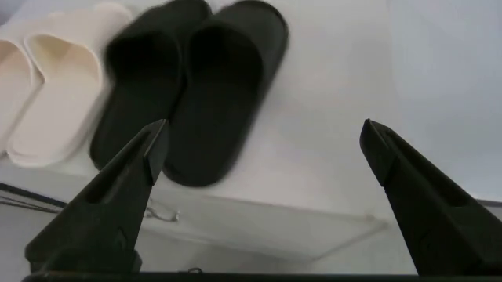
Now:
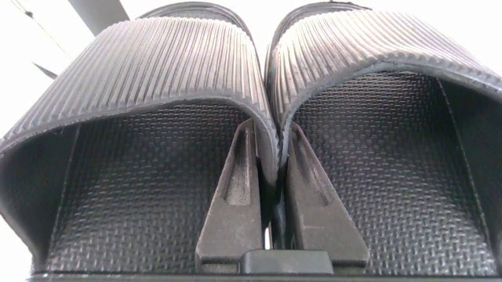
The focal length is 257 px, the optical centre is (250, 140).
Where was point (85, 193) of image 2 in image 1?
out of view
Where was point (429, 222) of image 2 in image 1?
out of view
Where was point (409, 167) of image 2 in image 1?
out of view
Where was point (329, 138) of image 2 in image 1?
out of view
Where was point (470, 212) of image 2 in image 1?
out of view
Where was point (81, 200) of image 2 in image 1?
out of view
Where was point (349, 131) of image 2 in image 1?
out of view
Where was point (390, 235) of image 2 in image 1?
out of view
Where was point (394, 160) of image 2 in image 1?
out of view
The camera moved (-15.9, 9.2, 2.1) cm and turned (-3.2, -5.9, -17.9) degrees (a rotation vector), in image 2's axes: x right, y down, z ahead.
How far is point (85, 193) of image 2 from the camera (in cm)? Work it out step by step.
Match in image 1: out of view, so can't triangulate
Estimated depth ≈ 13.6 cm
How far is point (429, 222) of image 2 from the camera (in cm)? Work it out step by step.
Match in image 1: out of view, so can't triangulate
Estimated depth ≈ 13.1 cm
